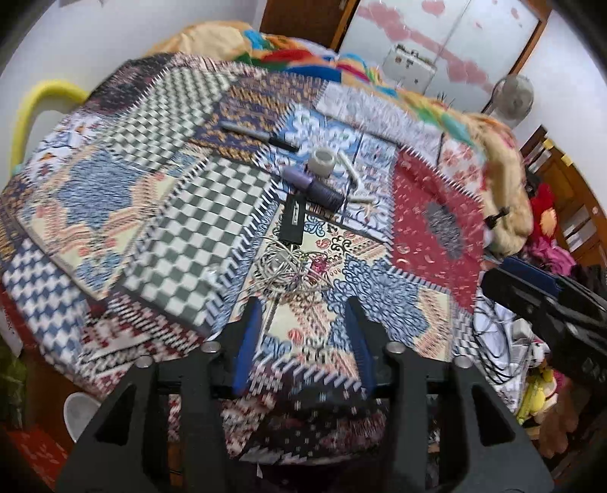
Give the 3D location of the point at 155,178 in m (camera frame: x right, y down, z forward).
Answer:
(-0.193, -0.086, 0.249)

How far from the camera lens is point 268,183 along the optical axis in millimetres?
285

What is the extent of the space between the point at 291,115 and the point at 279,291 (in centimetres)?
29.9

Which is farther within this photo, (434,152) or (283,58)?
(283,58)

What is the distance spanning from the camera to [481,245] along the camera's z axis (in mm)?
353

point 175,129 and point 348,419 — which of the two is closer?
point 348,419

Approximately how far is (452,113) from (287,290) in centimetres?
62.3

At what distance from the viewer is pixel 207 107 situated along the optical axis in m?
0.33

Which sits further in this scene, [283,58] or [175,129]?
[283,58]

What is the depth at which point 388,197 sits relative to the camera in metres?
0.34

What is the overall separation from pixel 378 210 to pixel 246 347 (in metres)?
0.28

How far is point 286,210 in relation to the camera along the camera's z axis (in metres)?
0.27

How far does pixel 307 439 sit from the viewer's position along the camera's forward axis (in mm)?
189

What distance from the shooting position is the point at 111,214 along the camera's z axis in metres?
0.21

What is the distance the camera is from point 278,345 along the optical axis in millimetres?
192

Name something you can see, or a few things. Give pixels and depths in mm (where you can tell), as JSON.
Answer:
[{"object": "white bowl", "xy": [81, 413]}, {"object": "grey tape roll", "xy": [323, 161], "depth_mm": 296}, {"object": "dark marker", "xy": [260, 135], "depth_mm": 319}, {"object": "patchwork bedspread", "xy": [182, 235], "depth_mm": 220}, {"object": "purple cylinder", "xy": [313, 188], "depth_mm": 272}, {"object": "flat black packet", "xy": [296, 220], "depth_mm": 262}]

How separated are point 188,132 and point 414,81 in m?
1.64

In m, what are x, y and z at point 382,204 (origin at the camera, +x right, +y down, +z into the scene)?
(0.113, -0.058, 0.321)
